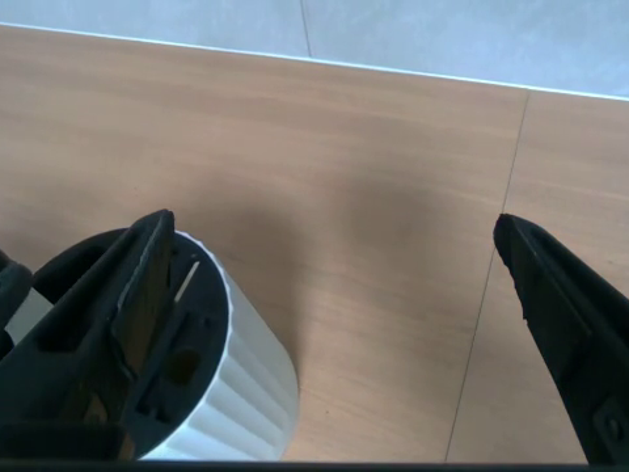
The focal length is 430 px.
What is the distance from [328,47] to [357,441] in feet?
1.730

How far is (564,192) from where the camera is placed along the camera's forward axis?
48.8cm

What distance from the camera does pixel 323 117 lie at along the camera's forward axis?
61.1 centimetres

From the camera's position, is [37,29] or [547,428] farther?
[37,29]

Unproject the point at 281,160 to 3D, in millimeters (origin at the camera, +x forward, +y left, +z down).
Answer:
(578, 46, -102)

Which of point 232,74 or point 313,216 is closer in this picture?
point 313,216

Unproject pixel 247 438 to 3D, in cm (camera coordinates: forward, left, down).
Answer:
(27.8, 4.5, 13.2)

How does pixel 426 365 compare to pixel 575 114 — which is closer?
pixel 426 365

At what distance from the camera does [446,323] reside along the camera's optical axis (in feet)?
1.385

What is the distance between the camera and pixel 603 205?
0.472 meters

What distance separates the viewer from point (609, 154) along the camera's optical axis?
50.6cm

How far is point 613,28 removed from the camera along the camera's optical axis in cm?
47.2

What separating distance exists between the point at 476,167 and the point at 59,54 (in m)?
0.810

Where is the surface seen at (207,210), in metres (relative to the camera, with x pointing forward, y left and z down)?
(0.547, 0.138, -0.033)

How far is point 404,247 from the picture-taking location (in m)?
0.476

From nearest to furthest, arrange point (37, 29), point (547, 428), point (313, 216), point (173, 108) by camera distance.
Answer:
1. point (547, 428)
2. point (313, 216)
3. point (173, 108)
4. point (37, 29)

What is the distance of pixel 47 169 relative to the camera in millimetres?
642

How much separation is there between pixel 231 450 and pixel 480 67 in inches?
21.27

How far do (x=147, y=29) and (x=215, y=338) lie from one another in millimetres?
697

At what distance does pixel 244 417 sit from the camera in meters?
0.263

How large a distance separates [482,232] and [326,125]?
10.28 inches

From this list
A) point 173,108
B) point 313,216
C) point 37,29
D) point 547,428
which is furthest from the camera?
point 37,29

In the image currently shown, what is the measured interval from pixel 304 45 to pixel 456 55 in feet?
0.732
